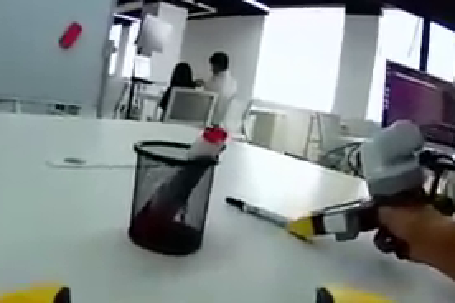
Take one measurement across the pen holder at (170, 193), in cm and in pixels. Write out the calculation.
Actual size: about 7.3 cm
Opposite edges: (134, 196), (208, 200)
Size in pixels = sqrt((208 - 134)^2 + (200 - 196)^2) = 74 px
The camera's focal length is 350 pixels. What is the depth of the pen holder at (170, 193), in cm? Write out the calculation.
Depth = focal length * actual size / size in pixels = 350 * 7.3 / 74 = 34.5 cm
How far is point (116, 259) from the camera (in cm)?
30.8
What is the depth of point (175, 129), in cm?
126.3
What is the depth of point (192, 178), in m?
0.326
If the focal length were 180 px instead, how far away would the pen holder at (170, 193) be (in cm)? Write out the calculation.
Depth = focal length * actual size / size in pixels = 180 * 7.3 / 74 = 17.8 cm
